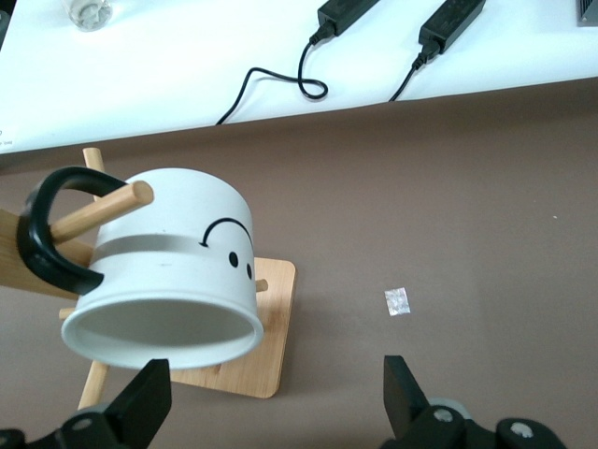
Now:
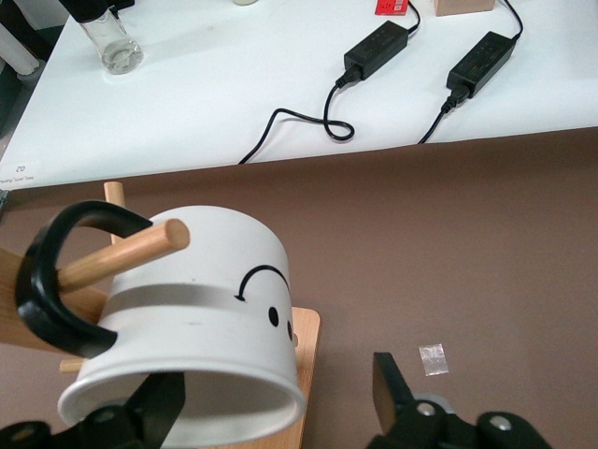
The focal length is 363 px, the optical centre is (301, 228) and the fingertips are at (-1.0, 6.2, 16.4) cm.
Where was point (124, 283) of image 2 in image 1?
[107, 235]
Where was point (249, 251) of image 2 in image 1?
[212, 206]
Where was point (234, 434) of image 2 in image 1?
[206, 358]
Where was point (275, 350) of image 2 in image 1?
[234, 285]
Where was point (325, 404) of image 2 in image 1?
[301, 343]
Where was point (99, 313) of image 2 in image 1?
[88, 261]
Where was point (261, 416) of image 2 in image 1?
[227, 342]
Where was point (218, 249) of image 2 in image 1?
[184, 205]
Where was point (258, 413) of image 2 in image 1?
[224, 339]
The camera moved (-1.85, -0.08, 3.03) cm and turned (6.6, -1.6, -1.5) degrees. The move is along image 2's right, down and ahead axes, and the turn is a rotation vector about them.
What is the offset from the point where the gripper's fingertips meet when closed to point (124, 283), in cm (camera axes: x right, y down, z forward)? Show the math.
In image 1: (107, 235)
Lens distortion: small, but the parallax is too slight for a reliable depth
Depth ~ 14.5 cm
Right of the camera = (x - centre x) * depth / focal length = (124 - 301) * 14.5 / 363 = -7.1 cm
Down from the camera = (y - centre y) * depth / focal length = (283 - 228) * 14.5 / 363 = 2.2 cm
From the fingertips = (right, down, depth) - fingertips = (-7.1, 2.2, 14.5) - (-1.0, 6.2, 16.4) = (-6.1, -4.0, -1.9) cm
Between the fingers? no
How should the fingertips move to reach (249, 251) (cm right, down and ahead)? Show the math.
In image 1: (212, 206)
Lens distortion: small
Without the rotation = (212, 206) rotated by (-6.6, 1.6, 1.5) degrees = (223, 246)
Shift in x = 223 - 249 = -26 px
Pixels from centre = 223 - 301 = -78 px
Depth = (focal length * move right - pixels from centre * move ahead) / shift = (363 * (-1.85) - (-78) * 3.03) / (-26) = (-671.55 - (-236.34)) / (-26) = -435.21 / (-26) = 16.7 cm
Right of the camera = (x - centre x) * depth / focal length = (249 - 301) * 16.7 / 363 = -2.4 cm
Down from the camera = (y - centre y) * depth / focal length = (251 - 228) * 16.7 / 363 = 1.1 cm
From the fingertips = (right, down, depth) - fingertips = (-2.4, 1.1, 16.7) - (-1.0, 6.2, 16.4) = (-1.4, -5.1, 0.3) cm
Between the fingers? no
